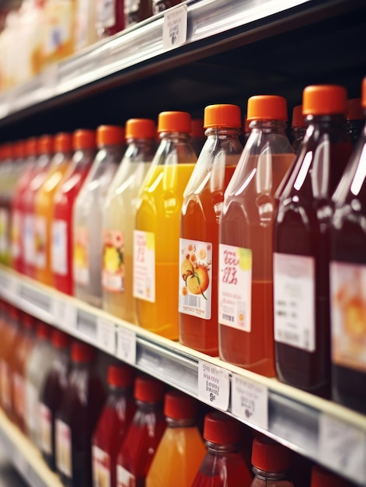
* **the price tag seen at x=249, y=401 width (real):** 0.035 meters
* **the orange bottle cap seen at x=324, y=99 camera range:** 0.753 meters
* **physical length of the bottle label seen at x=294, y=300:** 0.077 meters
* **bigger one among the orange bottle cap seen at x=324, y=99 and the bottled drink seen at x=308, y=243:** the bottled drink
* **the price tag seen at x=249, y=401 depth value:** 0.800 meters
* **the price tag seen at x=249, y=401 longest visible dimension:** 0.054 meters
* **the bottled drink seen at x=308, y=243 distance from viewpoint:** 0.754 meters
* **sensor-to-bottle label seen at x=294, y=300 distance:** 0.760 meters
